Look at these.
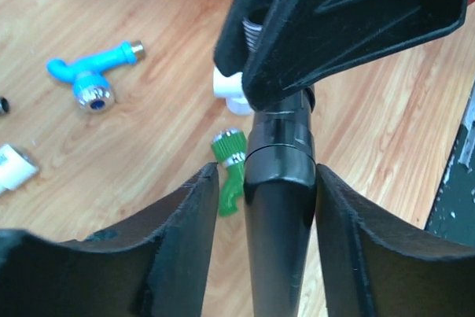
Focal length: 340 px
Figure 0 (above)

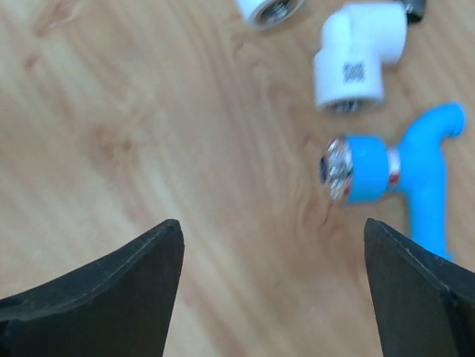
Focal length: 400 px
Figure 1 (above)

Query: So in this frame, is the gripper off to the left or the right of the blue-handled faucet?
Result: Left.
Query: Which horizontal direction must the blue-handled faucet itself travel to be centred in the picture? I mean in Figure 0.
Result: Right.
